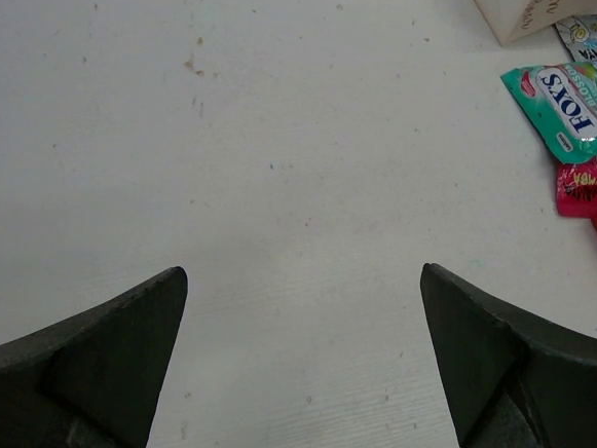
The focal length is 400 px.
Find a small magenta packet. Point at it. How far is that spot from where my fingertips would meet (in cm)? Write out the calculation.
Where the fingertips would meet: at (304, 271), depth ≈ 14.8 cm
Small magenta packet: at (587, 183), depth ≈ 42.7 cm
Forward = object depth − fingertip depth = 42.7 − 14.8 = 27.9 cm
Right of the fingertips ≈ 28.9 cm
Down from the fingertips ≈ -4.7 cm
Distance = √(forward² + right² + down²) = √(27.9² + 28.9² + (-4.7)²) = 40.4 cm
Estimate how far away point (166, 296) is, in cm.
12.7
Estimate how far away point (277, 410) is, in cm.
30.8
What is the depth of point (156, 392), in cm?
12.0
